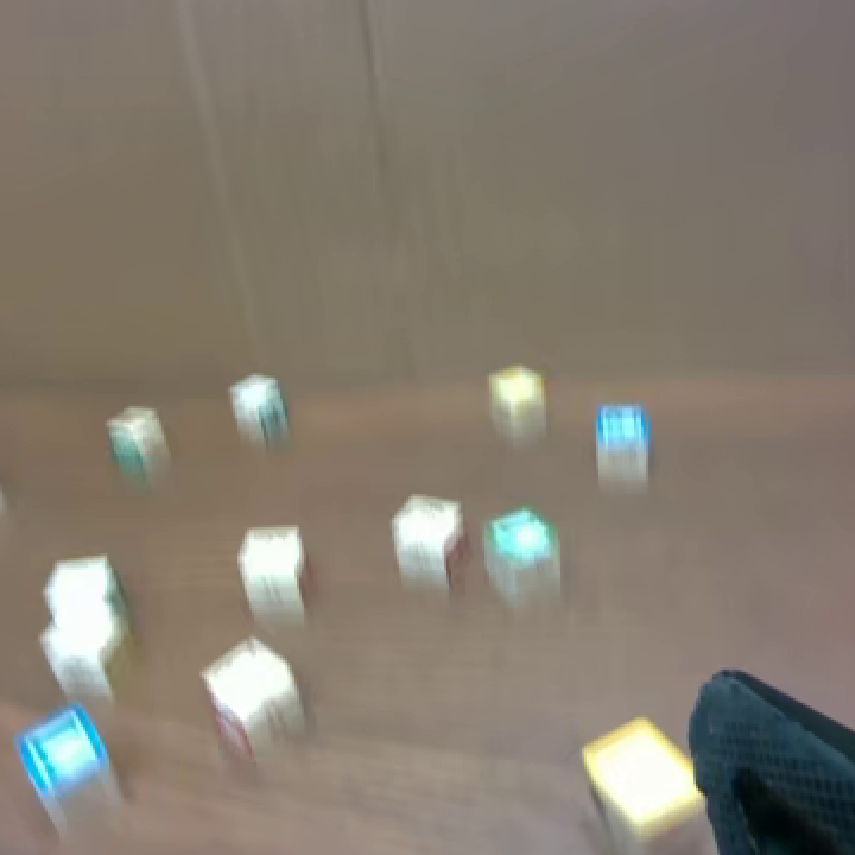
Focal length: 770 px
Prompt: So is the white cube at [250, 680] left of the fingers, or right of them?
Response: left

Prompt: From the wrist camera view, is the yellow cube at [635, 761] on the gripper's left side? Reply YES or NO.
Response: NO.

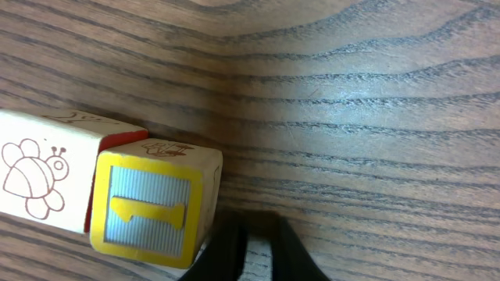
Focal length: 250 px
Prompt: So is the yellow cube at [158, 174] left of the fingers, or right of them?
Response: left

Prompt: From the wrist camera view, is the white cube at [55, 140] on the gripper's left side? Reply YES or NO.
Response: YES.

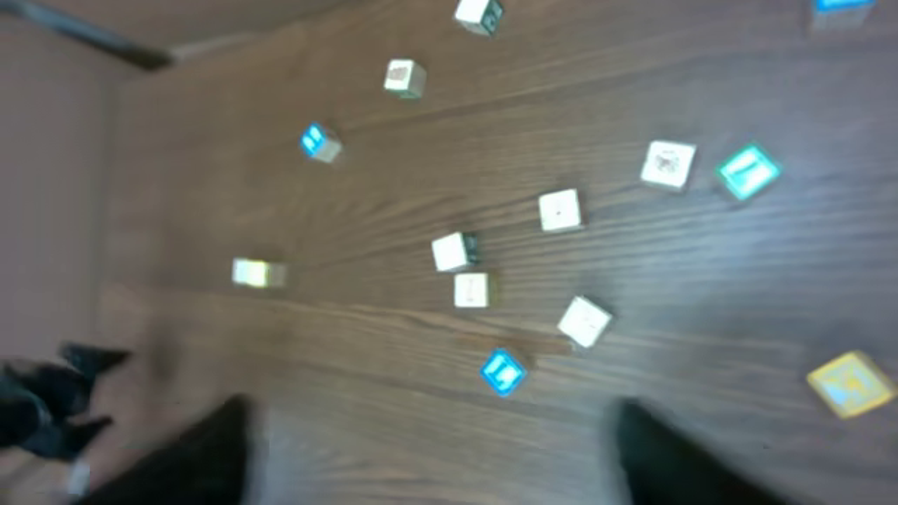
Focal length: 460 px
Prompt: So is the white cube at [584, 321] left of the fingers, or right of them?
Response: right

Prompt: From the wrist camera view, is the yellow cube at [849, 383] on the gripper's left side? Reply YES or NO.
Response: NO.

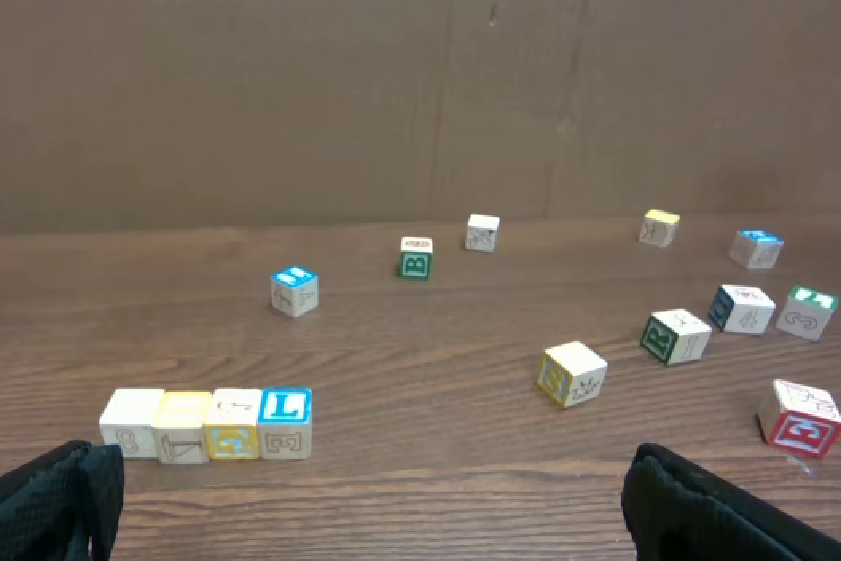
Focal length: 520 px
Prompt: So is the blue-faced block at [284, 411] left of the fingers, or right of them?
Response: left

